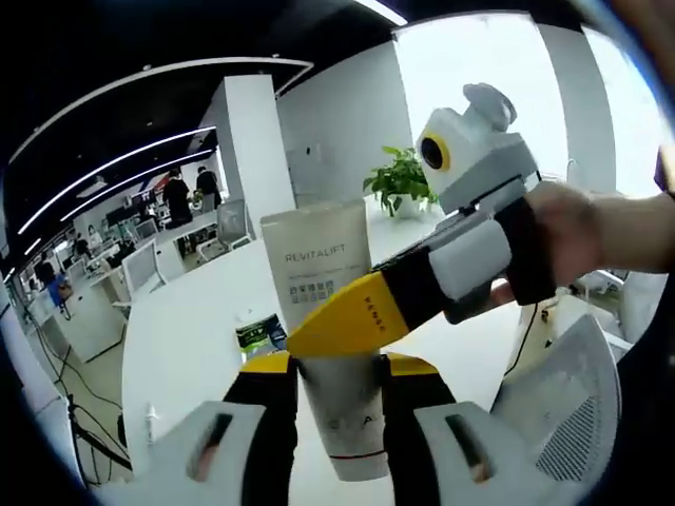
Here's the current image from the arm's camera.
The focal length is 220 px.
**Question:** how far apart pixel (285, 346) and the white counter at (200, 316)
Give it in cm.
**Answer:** about 33.9 centimetres

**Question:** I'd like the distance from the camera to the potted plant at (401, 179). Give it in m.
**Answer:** about 0.929 metres

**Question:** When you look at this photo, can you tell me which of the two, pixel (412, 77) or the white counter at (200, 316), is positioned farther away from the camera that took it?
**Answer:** pixel (412, 77)

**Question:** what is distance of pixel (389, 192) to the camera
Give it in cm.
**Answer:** about 98.9 centimetres

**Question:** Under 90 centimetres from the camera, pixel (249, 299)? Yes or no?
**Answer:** yes

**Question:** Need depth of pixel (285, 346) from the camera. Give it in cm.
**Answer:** about 43.1 centimetres

